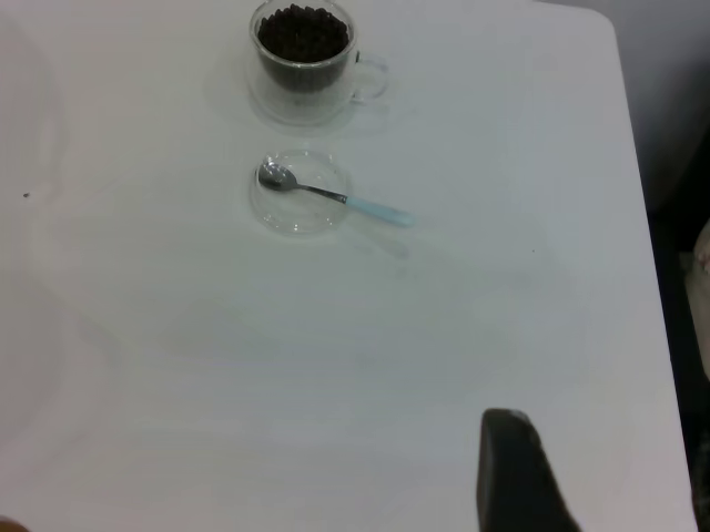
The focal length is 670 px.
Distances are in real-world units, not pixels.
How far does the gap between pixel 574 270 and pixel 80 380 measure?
38.6 centimetres

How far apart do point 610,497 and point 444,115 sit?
0.35m

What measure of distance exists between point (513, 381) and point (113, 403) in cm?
28.4

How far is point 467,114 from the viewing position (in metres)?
0.63

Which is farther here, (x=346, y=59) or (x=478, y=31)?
(x=478, y=31)

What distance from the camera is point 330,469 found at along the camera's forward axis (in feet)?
1.50

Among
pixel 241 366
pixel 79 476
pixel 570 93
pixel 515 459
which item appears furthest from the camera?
pixel 570 93

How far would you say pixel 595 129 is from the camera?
0.63 metres

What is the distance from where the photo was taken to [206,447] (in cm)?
45.7

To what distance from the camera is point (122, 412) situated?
0.46 meters

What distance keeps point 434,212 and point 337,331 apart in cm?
14.0

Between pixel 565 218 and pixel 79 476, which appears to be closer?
pixel 79 476

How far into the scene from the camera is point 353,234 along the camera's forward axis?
1.811 ft

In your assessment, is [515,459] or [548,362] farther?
[548,362]

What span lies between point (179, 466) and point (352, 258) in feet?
0.66

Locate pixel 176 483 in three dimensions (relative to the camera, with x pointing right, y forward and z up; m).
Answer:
(-0.112, 0.444, -0.138)

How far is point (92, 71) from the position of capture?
61.2cm

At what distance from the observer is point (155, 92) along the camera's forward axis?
607mm

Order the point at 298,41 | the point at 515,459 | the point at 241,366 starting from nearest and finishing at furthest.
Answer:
1. the point at 515,459
2. the point at 241,366
3. the point at 298,41

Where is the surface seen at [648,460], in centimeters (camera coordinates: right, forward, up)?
(21.0, 47.9, -13.2)

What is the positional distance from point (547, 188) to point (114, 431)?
15.75 inches

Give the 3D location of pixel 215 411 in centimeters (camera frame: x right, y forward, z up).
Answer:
(-9.2, 47.0, -9.7)

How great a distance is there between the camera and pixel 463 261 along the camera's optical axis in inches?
21.59
